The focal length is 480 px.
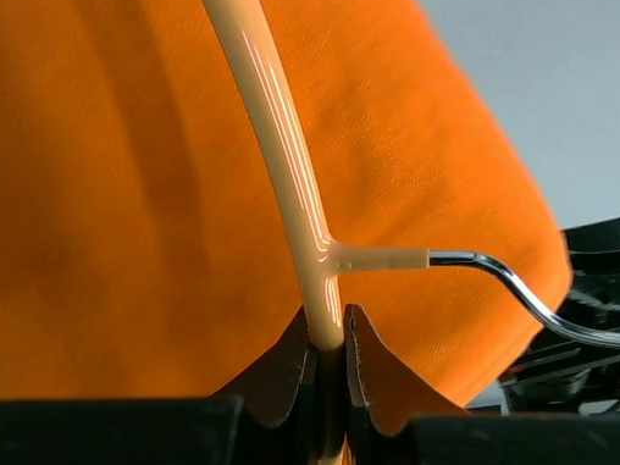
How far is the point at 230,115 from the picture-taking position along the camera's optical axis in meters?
0.16

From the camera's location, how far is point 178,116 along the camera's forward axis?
0.533 ft

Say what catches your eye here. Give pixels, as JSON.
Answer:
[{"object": "metal hook", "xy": [516, 284]}]

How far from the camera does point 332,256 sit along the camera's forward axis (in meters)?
0.10

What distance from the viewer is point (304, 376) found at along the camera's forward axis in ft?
0.29

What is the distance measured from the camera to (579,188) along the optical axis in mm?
670

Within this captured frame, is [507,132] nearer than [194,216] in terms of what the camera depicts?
No

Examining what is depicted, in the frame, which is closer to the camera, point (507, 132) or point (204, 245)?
point (204, 245)

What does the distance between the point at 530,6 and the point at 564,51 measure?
73 millimetres

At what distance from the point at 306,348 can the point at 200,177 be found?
82 mm

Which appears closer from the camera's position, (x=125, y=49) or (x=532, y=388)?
(x=125, y=49)

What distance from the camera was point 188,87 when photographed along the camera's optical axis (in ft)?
0.53

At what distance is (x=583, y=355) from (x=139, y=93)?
0.797ft

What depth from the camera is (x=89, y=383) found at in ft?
0.52

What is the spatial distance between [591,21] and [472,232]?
1.896ft

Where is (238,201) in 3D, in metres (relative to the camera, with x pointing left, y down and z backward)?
(0.024, -0.010, -0.163)

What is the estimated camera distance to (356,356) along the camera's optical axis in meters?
0.10

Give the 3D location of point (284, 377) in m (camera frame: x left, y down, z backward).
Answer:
(0.005, 0.027, -0.087)
